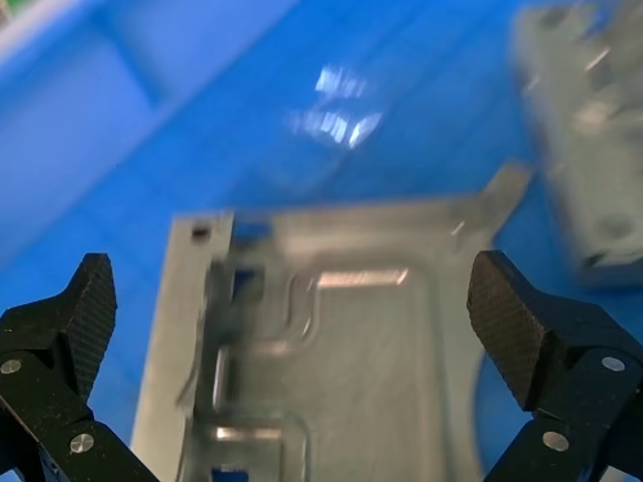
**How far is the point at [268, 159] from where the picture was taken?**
361 mm

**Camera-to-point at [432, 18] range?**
401 mm

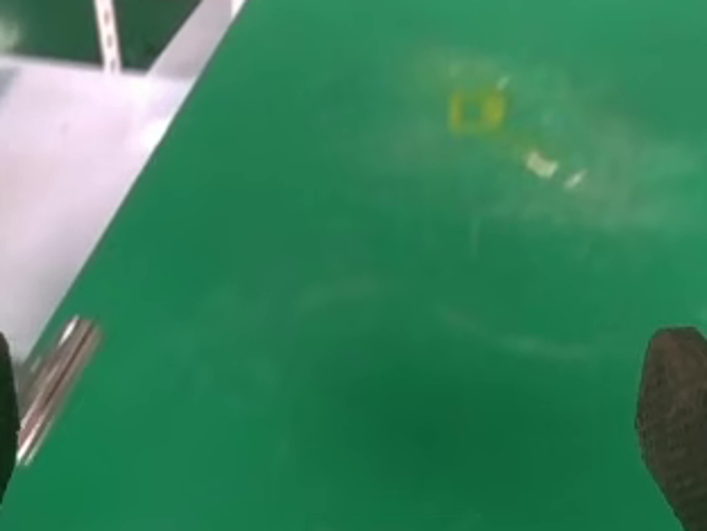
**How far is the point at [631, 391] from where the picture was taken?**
399 mm

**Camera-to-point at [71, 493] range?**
343 mm

